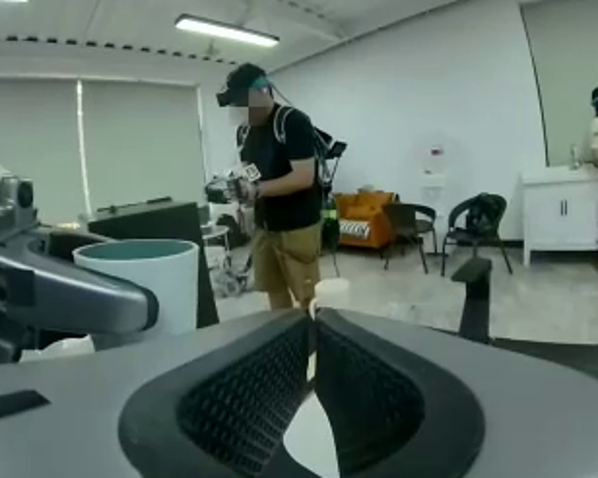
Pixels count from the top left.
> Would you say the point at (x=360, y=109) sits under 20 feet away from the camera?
Yep.
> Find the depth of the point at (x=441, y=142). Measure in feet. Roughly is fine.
8 feet.
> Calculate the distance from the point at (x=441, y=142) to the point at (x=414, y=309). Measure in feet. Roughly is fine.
5 feet.
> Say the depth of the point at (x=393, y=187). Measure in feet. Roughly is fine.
11 feet.
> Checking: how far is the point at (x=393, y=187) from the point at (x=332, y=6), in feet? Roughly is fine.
7 feet.
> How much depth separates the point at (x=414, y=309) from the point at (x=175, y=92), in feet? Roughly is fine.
5 feet.
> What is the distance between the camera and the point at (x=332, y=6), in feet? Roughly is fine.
8 feet.
